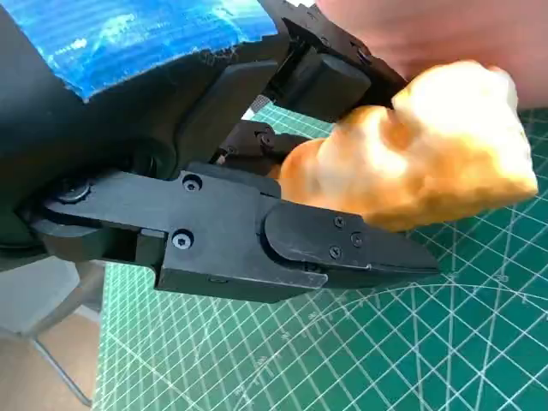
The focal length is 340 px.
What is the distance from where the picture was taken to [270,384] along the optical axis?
14.2cm

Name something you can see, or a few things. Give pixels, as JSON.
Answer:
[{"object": "bowl", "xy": [445, 35]}, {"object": "bread", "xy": [411, 163]}]

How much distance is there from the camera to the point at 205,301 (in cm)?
20.4

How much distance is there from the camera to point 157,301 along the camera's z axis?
9.29 inches

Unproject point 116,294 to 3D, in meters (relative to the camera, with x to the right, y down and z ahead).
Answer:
(-0.132, 0.073, 0.281)

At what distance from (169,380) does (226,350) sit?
0.127 ft

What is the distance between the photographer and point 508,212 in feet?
0.429

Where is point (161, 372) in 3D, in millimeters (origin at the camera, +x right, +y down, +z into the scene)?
(-62, 92, 186)

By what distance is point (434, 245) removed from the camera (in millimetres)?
140

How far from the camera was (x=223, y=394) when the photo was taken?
0.500ft

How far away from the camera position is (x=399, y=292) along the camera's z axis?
13.6 cm

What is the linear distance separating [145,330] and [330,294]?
0.449ft

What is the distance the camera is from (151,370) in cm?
19.2

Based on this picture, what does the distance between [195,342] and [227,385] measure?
3.9 centimetres
